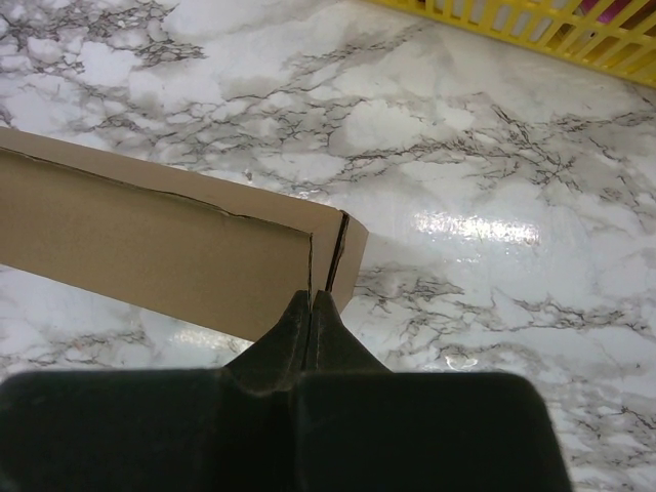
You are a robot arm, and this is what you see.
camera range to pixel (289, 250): 15.6 centimetres
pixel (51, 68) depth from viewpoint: 38.6 centimetres
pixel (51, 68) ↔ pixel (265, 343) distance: 43.4 centimetres
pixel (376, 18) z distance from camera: 34.3 centimetres
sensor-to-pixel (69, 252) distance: 17.1 centimetres
